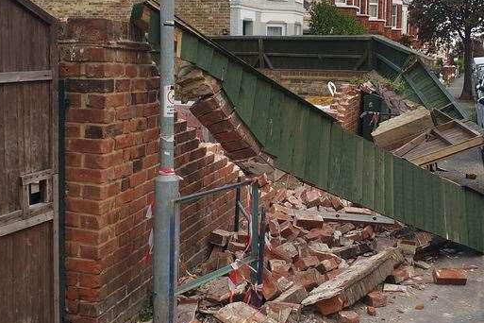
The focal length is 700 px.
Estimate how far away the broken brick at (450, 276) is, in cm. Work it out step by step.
Opposite edges: (432, 276), (466, 276)
True size ≈ 29.8 cm
Size in pixels = 466 − 432 = 34 px
Distance = focal length × true size / size in pixels = 700 × 29.8 / 34 = 613.5 cm
